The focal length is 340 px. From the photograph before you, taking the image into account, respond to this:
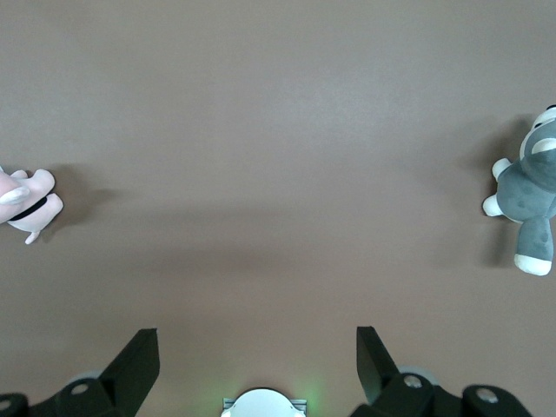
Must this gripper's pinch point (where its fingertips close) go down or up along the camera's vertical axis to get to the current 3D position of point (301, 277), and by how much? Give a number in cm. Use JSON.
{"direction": "down", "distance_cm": 7.9}

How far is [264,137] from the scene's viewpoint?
0.64m

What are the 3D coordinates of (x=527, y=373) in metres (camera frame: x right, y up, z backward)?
(0.527, -0.349, -0.709)

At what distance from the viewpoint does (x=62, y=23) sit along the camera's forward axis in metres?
0.62

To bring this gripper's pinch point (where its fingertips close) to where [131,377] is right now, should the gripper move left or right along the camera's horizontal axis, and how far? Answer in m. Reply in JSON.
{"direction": "left", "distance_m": 0.043}

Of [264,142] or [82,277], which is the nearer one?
[264,142]

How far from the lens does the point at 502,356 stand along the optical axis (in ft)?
2.31

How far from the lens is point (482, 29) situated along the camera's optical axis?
594 millimetres

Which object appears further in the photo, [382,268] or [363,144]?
[382,268]

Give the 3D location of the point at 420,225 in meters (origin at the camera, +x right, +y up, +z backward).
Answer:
(0.276, -0.031, -0.661)

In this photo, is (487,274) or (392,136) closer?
(392,136)

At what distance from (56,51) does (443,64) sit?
0.72m

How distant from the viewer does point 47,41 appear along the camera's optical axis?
0.62m

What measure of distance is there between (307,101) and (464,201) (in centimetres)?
35.9

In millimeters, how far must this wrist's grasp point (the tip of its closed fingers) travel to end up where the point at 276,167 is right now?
507

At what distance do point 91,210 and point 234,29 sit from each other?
0.45m

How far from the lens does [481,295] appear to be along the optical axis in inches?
26.84

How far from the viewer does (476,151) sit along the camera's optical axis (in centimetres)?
63.2

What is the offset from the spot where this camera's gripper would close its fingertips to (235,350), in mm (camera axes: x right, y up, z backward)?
(-85, -244, -559)

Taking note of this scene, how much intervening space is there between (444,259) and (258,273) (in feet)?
1.23

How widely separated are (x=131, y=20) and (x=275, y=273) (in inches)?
21.71

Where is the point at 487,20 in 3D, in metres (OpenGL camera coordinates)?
(0.369, 0.337, -0.592)

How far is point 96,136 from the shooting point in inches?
25.65

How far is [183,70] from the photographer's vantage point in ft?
2.05

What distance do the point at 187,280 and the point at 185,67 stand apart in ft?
1.37
